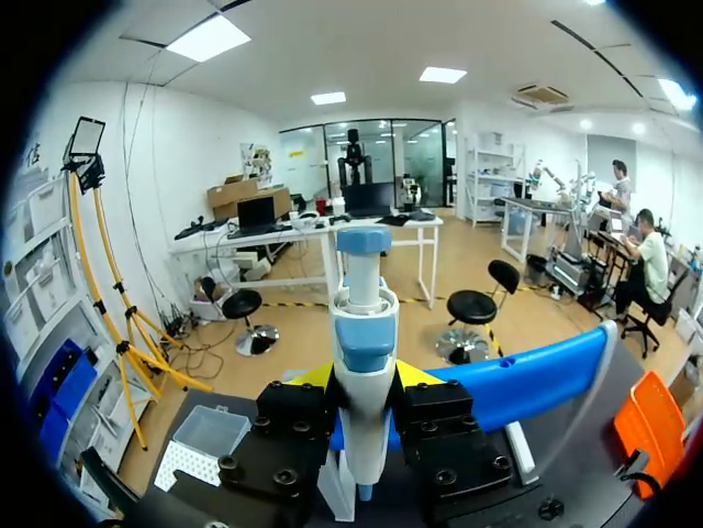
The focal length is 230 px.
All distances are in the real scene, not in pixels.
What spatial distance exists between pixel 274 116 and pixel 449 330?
5.20 meters

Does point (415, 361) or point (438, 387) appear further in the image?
point (415, 361)

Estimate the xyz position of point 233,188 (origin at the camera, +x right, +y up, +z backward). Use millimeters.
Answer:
(-1694, 1134, -2560)

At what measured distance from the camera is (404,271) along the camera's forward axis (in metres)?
2.55

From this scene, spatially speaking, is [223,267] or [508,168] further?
[508,168]

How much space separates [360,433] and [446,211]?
214.10 inches

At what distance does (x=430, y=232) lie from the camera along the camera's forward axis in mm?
3735

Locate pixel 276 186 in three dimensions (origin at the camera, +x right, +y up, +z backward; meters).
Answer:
(-1.896, 1.942, -4.588)

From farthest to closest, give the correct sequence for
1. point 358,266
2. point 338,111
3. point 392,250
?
1. point 338,111
2. point 392,250
3. point 358,266

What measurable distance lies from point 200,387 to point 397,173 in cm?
545.6

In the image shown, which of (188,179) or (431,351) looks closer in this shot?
(431,351)

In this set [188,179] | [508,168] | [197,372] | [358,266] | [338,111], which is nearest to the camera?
[358,266]

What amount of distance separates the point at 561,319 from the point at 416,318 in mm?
1372

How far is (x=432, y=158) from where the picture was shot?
4961mm

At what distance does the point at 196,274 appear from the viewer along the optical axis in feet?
7.30

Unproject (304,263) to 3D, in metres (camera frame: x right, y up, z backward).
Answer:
(-0.758, 0.156, -2.971)

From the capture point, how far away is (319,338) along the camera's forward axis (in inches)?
66.30

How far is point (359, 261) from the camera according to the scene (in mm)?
76

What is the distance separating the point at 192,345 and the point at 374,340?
2.21 meters

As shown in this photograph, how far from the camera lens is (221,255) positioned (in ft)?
8.18

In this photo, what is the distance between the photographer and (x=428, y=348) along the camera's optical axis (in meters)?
1.50

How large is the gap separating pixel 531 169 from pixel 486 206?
1.47m

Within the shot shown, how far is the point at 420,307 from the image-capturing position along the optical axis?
1.92m
